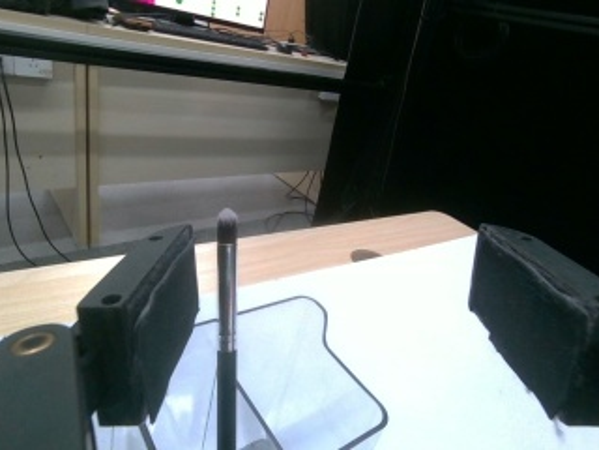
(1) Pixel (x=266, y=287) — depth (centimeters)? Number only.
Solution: 35.1
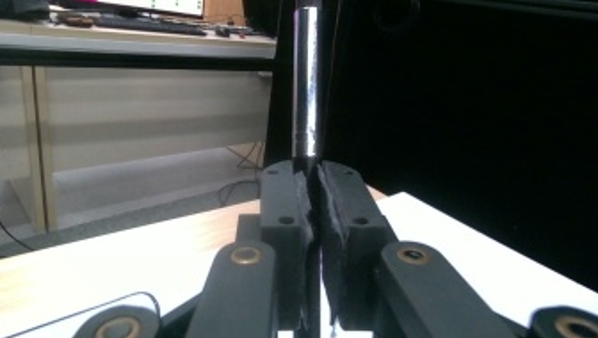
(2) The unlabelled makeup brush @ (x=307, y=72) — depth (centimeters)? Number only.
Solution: 9.8
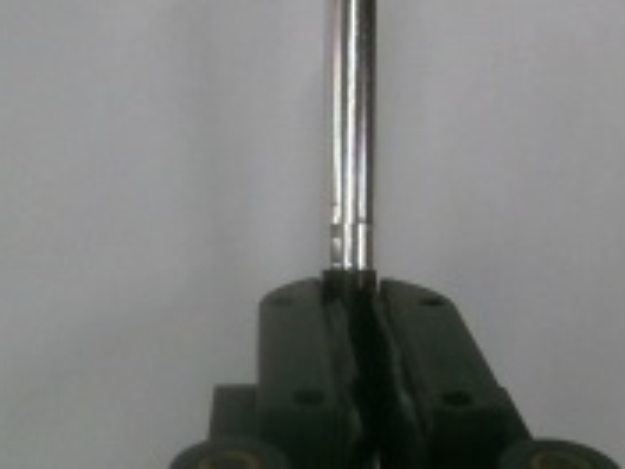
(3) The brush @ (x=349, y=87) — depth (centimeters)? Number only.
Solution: 9.7
